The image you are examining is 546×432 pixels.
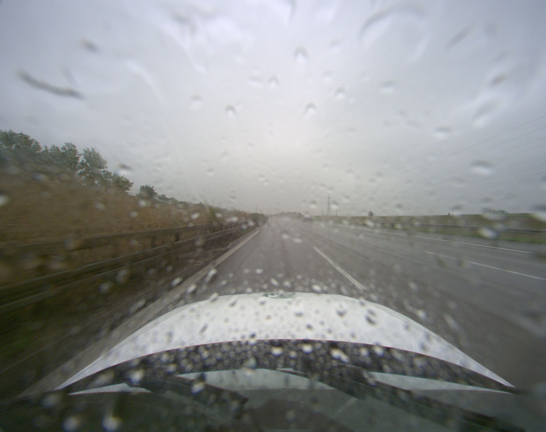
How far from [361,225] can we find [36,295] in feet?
116

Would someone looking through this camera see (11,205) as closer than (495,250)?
Yes

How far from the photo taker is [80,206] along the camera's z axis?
3633 millimetres

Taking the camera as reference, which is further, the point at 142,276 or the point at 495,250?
the point at 495,250

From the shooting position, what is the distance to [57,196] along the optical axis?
333 cm

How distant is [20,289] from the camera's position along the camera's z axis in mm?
2352

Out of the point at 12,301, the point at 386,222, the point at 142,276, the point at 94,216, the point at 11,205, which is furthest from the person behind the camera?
the point at 386,222

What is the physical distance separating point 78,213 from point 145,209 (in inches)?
77.1

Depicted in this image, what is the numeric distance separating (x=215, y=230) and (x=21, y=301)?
777 centimetres

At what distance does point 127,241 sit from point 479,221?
63.2 m

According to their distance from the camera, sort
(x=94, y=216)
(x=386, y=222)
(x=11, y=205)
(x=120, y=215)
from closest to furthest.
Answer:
1. (x=11, y=205)
2. (x=94, y=216)
3. (x=120, y=215)
4. (x=386, y=222)

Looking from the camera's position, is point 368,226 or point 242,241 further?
point 368,226

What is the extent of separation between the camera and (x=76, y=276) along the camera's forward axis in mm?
3033

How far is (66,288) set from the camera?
9.58ft

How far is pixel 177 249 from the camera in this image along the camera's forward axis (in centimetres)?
609

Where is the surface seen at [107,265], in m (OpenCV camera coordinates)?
(-3.01, 0.89, 3.63)

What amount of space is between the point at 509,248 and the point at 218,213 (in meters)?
14.1

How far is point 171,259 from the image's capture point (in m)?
6.40

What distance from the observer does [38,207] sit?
310cm

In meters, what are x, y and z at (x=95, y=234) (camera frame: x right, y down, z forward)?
(-3.56, 0.38, 4.01)

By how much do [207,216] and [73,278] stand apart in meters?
7.45

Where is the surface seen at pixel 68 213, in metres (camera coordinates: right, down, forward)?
(-3.48, -0.02, 3.41)

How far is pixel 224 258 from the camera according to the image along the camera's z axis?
7536 millimetres
